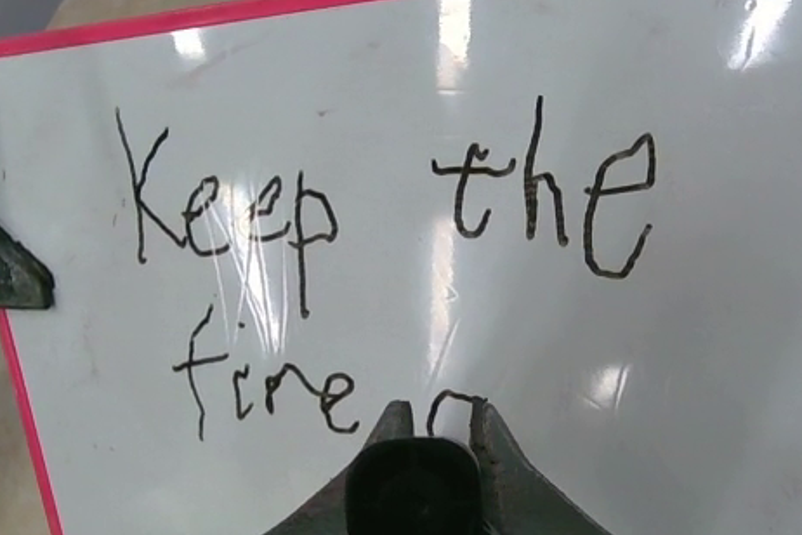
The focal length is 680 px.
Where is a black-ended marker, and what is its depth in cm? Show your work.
Location: (417, 506)
Edge pixels: (346, 511), (481, 511)
Size in pixels = 481 − 346 = 135 px
Actual size ≈ 1.6 cm
Distance from the camera = focal length × actual size / size in pixels = 680 × 1.6 / 135 = 8.1 cm
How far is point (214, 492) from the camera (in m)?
0.264
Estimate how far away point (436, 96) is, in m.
0.191
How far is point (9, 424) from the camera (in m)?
0.470
